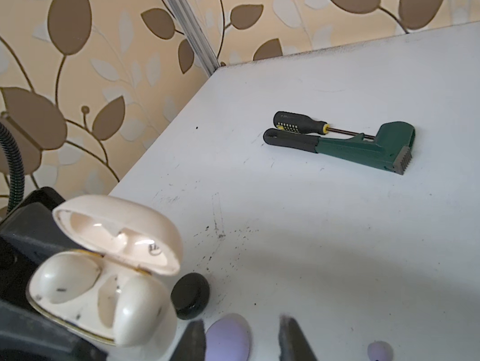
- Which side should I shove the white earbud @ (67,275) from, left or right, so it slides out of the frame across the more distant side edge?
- left
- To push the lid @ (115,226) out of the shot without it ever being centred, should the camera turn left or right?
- right
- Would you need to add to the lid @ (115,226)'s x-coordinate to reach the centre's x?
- yes
